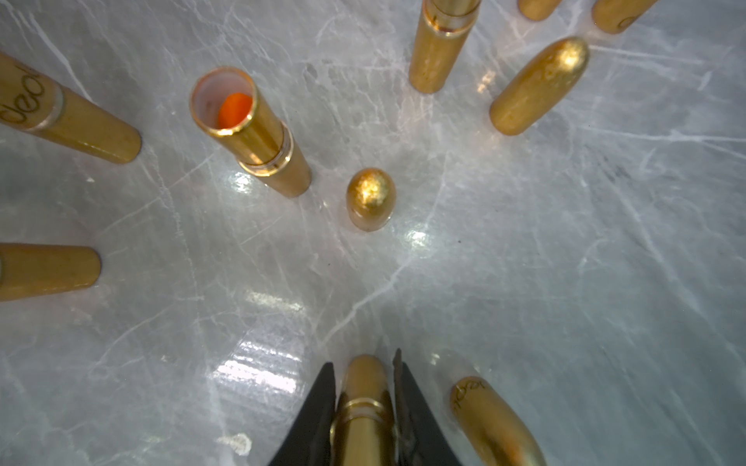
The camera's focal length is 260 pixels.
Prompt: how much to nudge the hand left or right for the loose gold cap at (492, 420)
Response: right 4.2 cm

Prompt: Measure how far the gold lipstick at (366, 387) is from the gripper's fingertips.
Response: 1.0 cm

